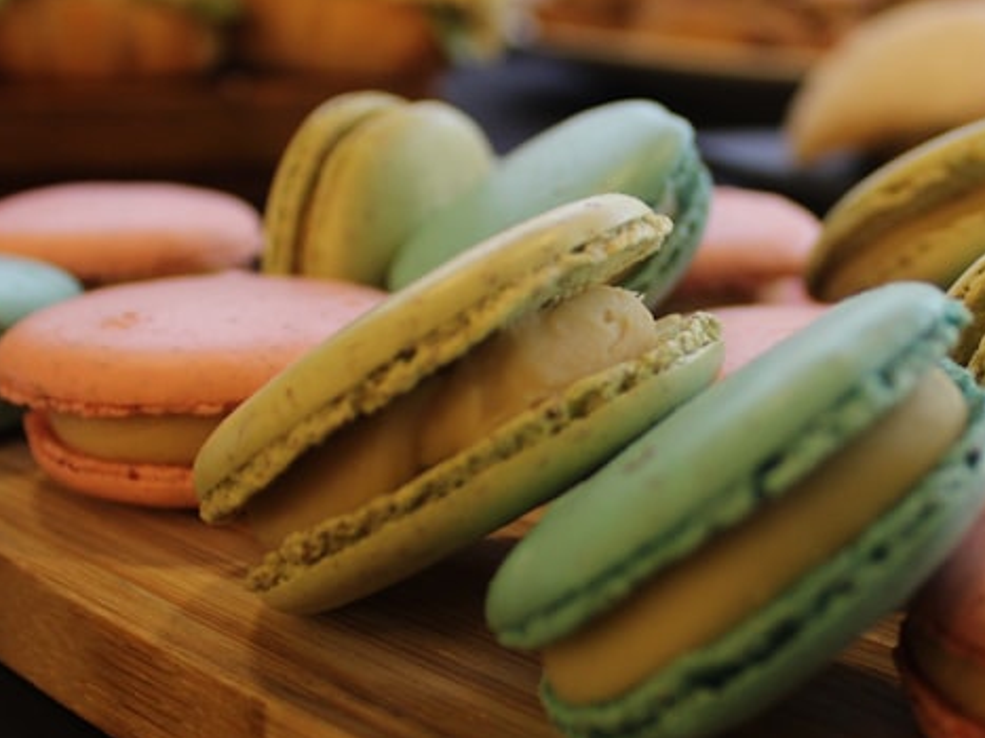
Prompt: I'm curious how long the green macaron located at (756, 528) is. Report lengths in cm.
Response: It's 4.5 cm long.

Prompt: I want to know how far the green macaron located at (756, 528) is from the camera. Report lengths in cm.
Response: About 17.2 cm.

